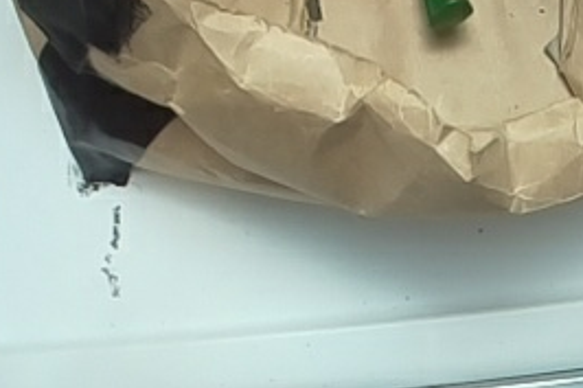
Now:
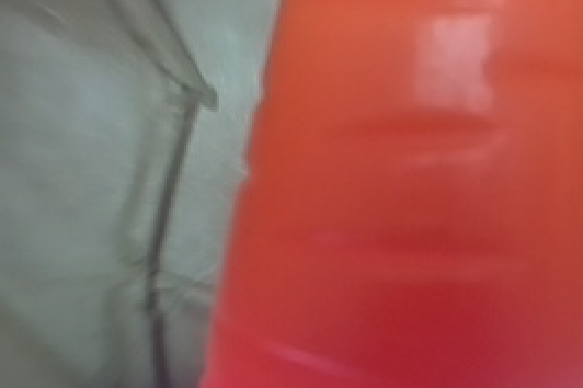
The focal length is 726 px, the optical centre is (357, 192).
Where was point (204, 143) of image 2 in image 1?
out of view
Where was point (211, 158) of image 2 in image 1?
out of view
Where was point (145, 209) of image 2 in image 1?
out of view
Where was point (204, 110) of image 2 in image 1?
out of view
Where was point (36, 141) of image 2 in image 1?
out of view
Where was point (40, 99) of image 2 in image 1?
out of view
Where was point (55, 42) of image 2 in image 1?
out of view
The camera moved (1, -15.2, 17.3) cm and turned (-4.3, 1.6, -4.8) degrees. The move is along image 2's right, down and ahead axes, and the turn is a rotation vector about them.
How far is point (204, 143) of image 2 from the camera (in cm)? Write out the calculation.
Match in image 1: out of view, so can't triangulate
Estimated depth: about 11.2 cm
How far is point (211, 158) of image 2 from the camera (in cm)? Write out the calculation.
Match in image 1: out of view, so can't triangulate
Estimated depth: about 11.2 cm
